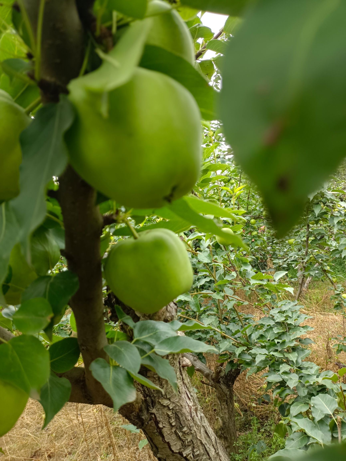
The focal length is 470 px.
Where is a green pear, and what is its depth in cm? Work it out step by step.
Location: (137, 140)
Opposite edges: (76, 116), (199, 163)
Size in pixels = sqrt((199 - 76)^2 + (163 - 116)^2) = 132 px
Physical size ≈ 7.9 cm
Distance from the camera = focal length * physical size / size in pixels = 470 * 7.9 / 132 = 28.1 cm
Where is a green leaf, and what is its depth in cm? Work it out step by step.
Location: (116, 61)
Opposite edges: (76, 94), (150, 20)
Size in pixels = sqrt((150 - 76)^2 + (94 - 20)^2) = 105 px
Physical size ≈ 5.7 cm
Distance from the camera = focal length * physical size / size in pixels = 470 * 5.7 / 105 = 25.5 cm
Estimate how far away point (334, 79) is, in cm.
19.9
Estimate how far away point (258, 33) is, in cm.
20.8
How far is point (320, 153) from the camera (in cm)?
20.2
